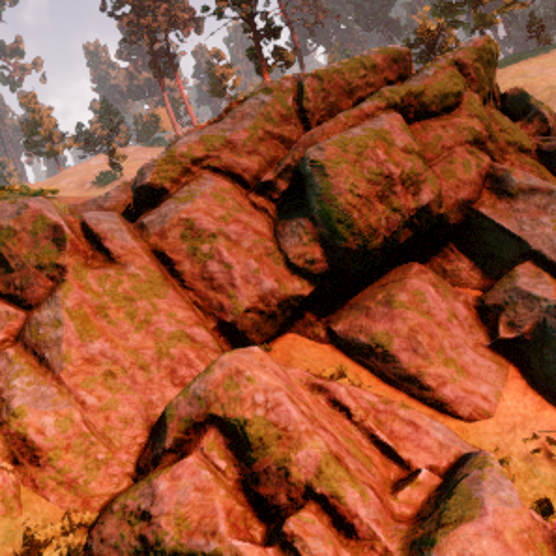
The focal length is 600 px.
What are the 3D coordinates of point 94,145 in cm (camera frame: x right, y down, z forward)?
(-2249, -1650, 7242)

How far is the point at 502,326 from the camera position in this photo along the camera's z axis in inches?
312

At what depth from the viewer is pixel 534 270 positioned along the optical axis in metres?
8.32

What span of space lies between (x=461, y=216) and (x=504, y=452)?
366cm

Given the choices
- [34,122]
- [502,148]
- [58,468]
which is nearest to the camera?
[58,468]

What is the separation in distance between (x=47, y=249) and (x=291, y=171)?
3372 mm

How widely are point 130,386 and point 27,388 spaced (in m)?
1.03

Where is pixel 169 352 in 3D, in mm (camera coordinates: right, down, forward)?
(-1217, 814, 6787)

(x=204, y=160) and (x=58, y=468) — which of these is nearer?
(x=58, y=468)

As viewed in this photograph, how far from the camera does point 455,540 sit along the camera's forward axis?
173 inches

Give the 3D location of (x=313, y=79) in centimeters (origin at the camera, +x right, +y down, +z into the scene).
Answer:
(56, -312, 916)

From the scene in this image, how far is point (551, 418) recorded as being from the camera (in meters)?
7.06

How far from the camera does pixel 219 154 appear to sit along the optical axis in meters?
8.41

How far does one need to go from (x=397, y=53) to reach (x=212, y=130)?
3.62 m

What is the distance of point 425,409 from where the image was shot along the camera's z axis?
23.9 feet

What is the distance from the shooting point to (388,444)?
6368mm

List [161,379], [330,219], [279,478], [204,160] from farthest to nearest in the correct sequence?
[204,160], [330,219], [161,379], [279,478]

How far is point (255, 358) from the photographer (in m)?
5.88

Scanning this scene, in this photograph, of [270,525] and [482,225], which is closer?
[270,525]

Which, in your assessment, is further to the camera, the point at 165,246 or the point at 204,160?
the point at 204,160

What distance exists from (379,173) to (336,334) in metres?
2.17

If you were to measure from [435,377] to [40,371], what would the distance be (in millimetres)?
4511

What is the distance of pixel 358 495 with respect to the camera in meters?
5.14
